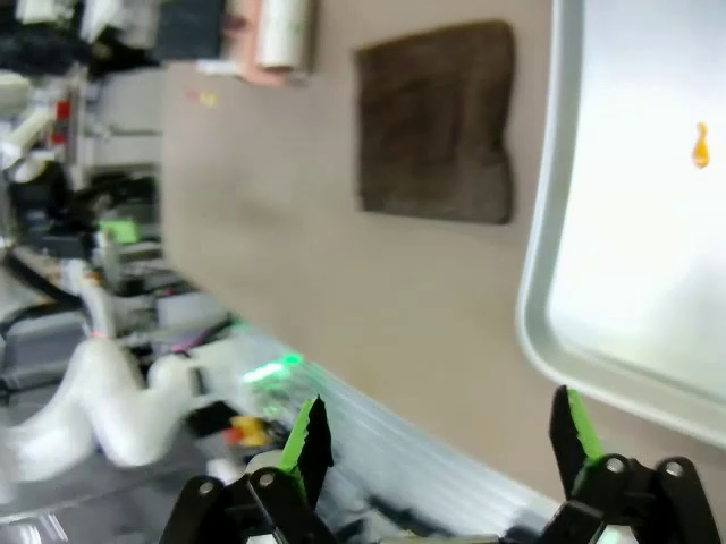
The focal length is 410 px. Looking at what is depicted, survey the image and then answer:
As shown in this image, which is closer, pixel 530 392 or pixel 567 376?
pixel 567 376

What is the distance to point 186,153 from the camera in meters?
0.677

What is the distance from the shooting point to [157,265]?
2.150 m

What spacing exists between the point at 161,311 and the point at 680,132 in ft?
7.396

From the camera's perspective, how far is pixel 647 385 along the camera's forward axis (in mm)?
239

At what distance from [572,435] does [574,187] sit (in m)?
0.222

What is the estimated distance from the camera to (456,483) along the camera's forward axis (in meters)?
0.562

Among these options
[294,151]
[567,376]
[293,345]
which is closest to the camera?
[567,376]

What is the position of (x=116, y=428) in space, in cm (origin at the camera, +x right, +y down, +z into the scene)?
(-41.8, 25.1, 60.5)

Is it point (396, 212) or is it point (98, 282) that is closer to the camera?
point (396, 212)

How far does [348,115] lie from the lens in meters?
0.399

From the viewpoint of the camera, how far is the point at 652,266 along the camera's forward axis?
234 millimetres

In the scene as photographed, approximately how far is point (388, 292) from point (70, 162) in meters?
1.929

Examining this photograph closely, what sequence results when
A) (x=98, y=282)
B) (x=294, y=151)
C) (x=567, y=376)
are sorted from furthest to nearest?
(x=98, y=282) → (x=294, y=151) → (x=567, y=376)

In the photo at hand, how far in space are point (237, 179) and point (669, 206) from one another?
528 millimetres

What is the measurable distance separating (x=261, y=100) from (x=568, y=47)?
39.0cm

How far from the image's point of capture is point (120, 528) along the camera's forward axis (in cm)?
242.7

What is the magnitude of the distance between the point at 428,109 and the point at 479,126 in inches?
2.00

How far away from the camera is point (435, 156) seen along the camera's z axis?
330 millimetres

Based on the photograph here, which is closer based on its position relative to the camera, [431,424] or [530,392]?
[530,392]

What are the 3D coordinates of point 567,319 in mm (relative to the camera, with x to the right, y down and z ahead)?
(160, 26, 287)

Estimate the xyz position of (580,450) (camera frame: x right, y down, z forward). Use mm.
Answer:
(58, 43, 91)

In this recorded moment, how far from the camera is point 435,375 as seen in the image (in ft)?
1.275
